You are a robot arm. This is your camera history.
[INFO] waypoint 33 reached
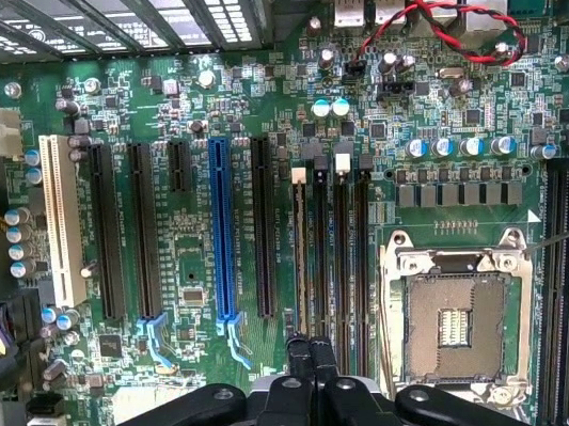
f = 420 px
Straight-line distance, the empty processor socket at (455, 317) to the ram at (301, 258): 0.084 m.
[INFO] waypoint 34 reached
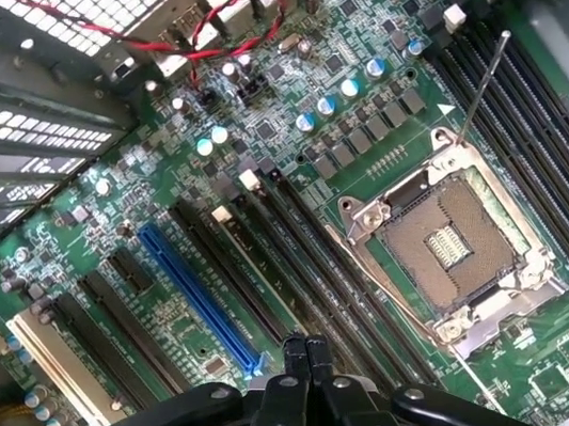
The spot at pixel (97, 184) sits 0.212 m from the camera.
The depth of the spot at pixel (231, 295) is 0.216 m.
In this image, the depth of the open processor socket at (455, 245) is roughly 0.211 m.
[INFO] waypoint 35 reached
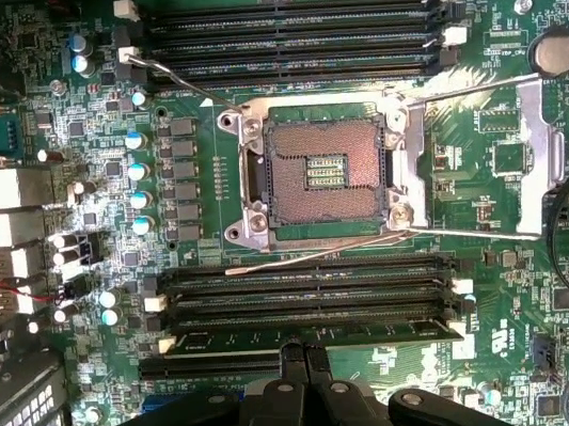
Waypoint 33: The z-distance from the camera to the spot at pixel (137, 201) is 0.205 m.
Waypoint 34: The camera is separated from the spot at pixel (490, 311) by 0.206 m.
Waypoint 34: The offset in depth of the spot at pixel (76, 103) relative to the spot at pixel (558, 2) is -0.026 m.
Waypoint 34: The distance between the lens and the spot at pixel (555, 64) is 0.203 m.
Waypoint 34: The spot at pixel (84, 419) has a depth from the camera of 0.225 m.
